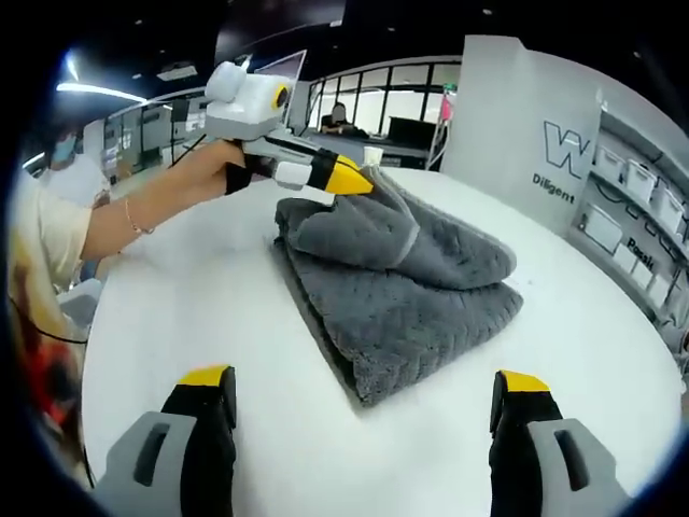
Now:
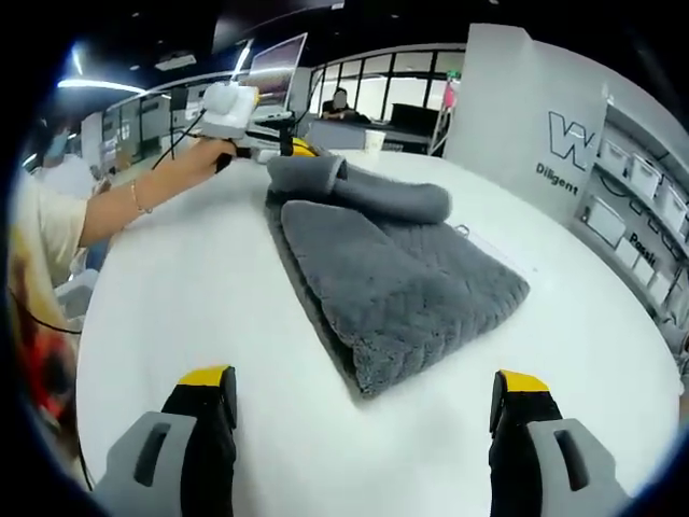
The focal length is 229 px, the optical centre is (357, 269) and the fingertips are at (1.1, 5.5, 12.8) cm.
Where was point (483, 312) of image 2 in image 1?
[477, 326]
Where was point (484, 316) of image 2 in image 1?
[478, 329]
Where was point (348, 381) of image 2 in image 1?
[348, 392]
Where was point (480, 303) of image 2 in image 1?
[474, 317]
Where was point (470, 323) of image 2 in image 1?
[463, 337]
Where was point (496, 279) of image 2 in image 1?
[490, 294]
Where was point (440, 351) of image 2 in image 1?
[435, 364]
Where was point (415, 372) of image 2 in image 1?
[410, 383]
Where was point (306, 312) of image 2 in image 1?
[308, 328]
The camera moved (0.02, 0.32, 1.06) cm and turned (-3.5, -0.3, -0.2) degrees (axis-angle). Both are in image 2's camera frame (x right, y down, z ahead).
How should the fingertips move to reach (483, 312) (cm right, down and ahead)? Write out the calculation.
In image 1: (477, 326)
Lens distortion: too large to triangulate
Depth ≈ 17.8 cm
Right of the camera ≈ 11.2 cm
Down from the camera ≈ 3.9 cm
From the fingertips = (right, down, depth) - fingertips = (11.2, 3.9, 17.8) - (1.1, 5.5, 12.8) = (10.1, -1.6, 5.0) cm
If I closed now, would that point be between the fingertips? no
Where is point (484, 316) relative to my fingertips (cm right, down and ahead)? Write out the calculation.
In image 1: (478, 329)
Lens distortion: too large to triangulate
Depth ≈ 17.7 cm
Right of the camera ≈ 11.3 cm
Down from the camera ≈ 4.1 cm
From the fingertips = (right, down, depth) - fingertips = (11.3, 4.1, 17.7) - (1.1, 5.5, 12.8) = (10.2, -1.4, 4.9) cm
If I closed now, would that point be between the fingertips? no
